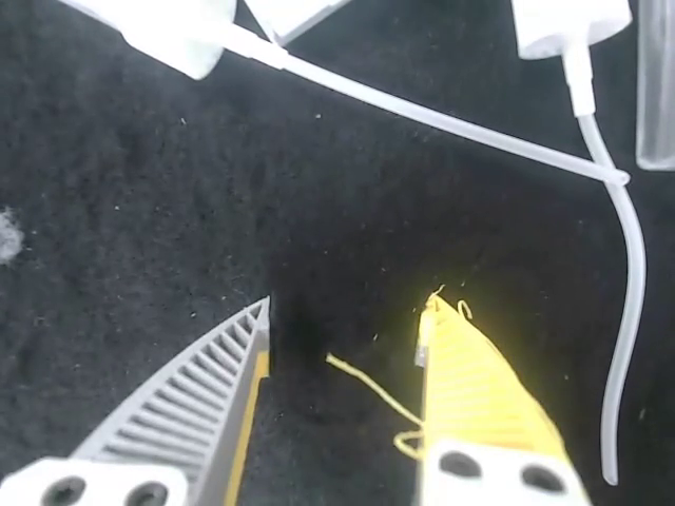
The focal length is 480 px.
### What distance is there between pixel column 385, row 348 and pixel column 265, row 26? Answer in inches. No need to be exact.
4 in

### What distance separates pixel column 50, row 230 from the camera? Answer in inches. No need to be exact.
5 in

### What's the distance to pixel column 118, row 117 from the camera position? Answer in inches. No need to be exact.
5 in

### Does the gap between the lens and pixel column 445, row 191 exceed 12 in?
no

